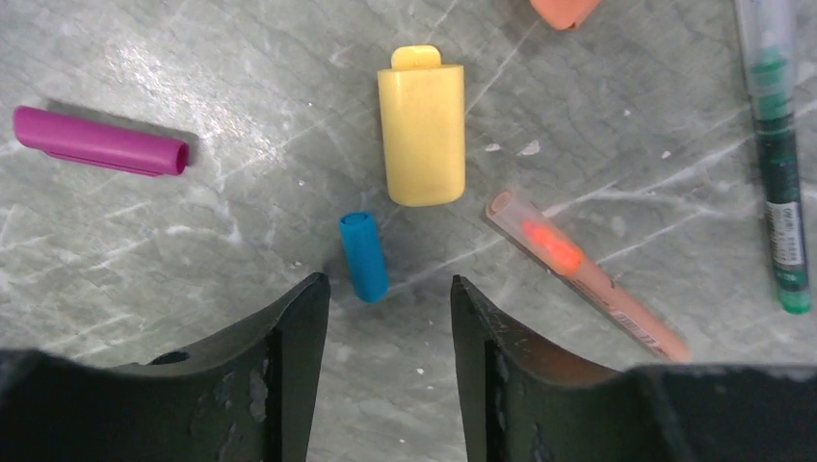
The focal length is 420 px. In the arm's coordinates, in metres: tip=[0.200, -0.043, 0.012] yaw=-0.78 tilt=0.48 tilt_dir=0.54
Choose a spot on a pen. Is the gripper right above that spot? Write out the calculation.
Pen: pixel (512, 212)
Spot straight below the gripper: (390, 280)
Offset right in the image ≈ 0.042 m
Offset up in the image ≈ 0.026 m
Image right, in the arm's axes = (cos(yaw), sin(yaw)) = (cos(-0.78), sin(-0.78)) = (0.711, -0.703)
Image up, in the arm's axes = (-sin(yaw), cos(yaw)) = (0.703, 0.711)
Move = offset right × image right + offset up × image up = 0.042 × (0.711, -0.703) + 0.026 × (0.703, 0.711) = (0.048, -0.011) m
Goal = tip + move = (0.200, -0.043) + (0.048, -0.011) = (0.248, -0.054) m
Distance to move = √(0.048² + (-0.011)²) = 0.049 m
Lined up (within 0.02 m)? 0.049 ≥ 0.02, so no
